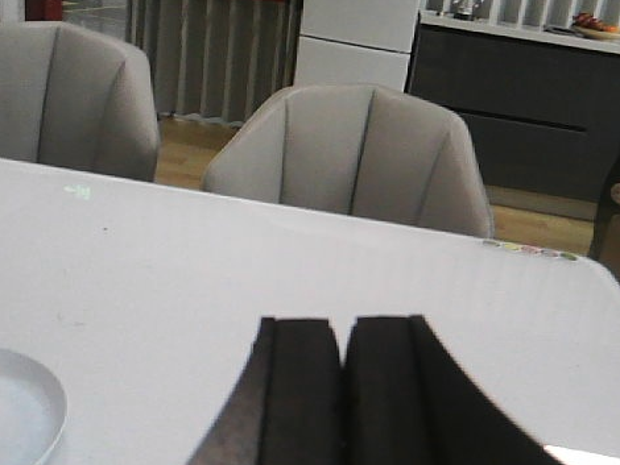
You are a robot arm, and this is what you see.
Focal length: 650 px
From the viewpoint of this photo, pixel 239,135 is 109.7 centimeters away.
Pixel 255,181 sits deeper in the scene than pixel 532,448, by 100.9 centimeters.
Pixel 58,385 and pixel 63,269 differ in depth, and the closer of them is pixel 58,385.
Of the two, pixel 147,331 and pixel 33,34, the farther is pixel 33,34.
